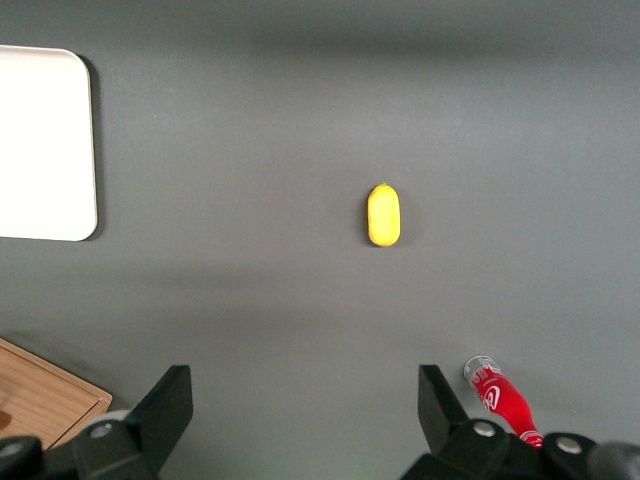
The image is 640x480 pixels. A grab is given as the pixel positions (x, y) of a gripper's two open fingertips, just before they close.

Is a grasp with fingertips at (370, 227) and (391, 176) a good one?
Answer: No

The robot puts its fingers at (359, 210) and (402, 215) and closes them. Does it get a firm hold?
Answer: Yes

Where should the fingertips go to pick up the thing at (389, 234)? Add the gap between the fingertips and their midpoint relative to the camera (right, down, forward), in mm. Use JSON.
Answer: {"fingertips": [[359, 214], [403, 213]], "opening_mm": 62, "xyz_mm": [80, -38, 542]}

